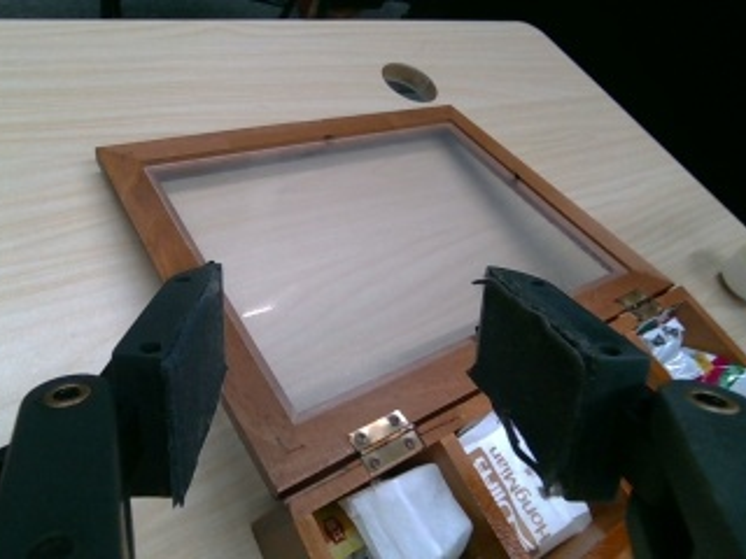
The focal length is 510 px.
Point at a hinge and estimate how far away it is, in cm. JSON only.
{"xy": [388, 441], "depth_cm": 17.7}
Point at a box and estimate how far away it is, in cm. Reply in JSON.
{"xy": [355, 213], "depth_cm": 30.8}
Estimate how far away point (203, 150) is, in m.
0.276
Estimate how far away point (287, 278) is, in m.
0.265
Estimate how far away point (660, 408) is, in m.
0.065
